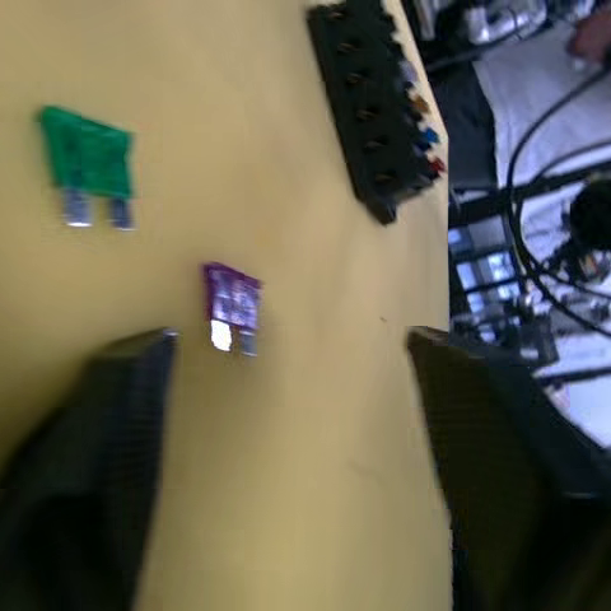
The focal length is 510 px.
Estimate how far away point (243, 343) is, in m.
0.125
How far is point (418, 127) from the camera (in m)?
0.241
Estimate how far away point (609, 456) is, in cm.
6.2
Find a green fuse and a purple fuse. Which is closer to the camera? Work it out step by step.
Green fuse: at (88, 158), depth ≈ 9.6 cm
Purple fuse: at (233, 304), depth ≈ 12.4 cm
Compare the depths: 9.6 < 12.4
Closer: green fuse
